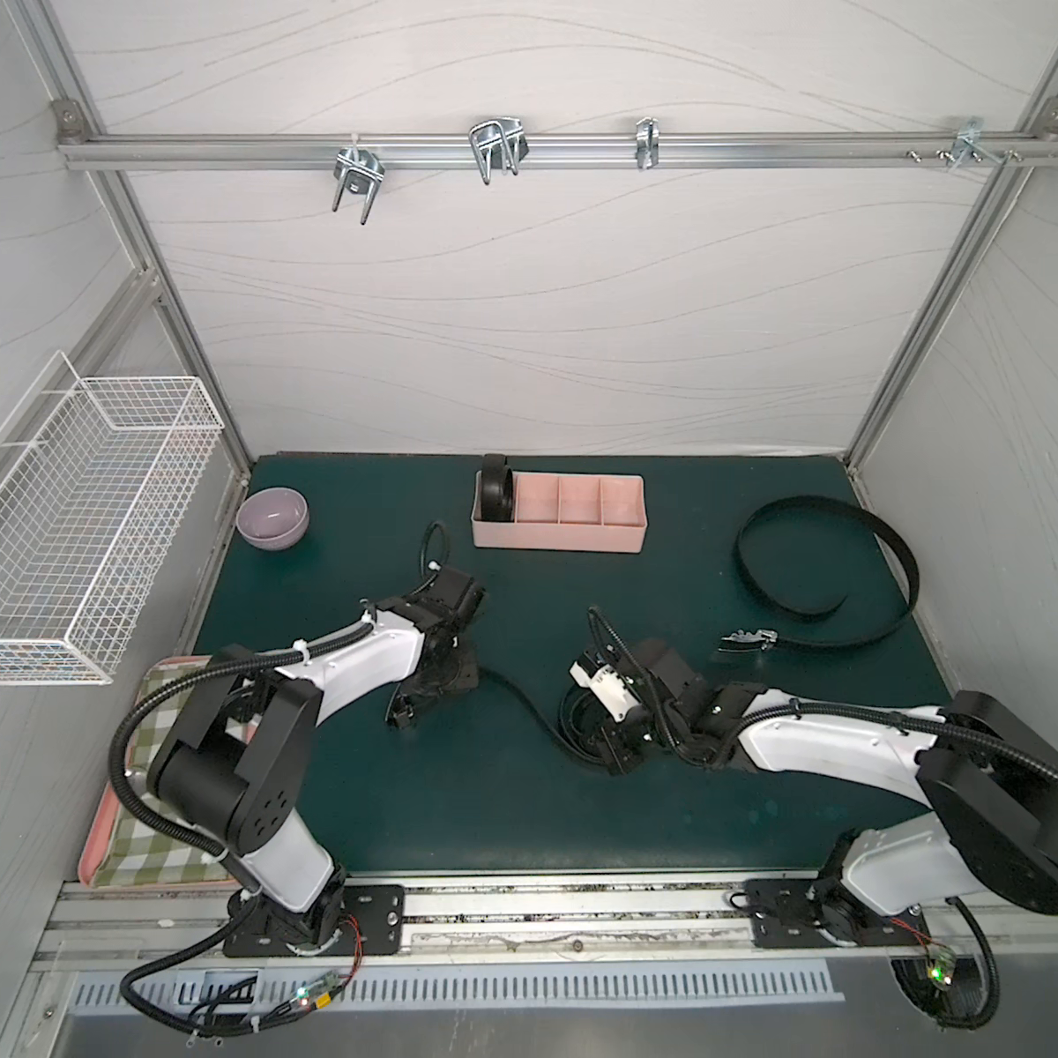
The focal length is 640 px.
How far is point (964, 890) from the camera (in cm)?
52.6
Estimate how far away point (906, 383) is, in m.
1.113
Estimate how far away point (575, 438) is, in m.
1.234
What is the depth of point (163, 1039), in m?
0.676
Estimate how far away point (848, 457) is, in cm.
126.4
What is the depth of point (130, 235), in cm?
89.3
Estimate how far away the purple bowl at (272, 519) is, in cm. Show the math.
Opposite edges: (237, 519), (308, 519)
Physical span ≈ 12.3 cm
Apparent span = 308 - 237 = 71 px
Depth = focal length · physical span / apparent span = 640 · 12.3 / 71 = 110.9 cm
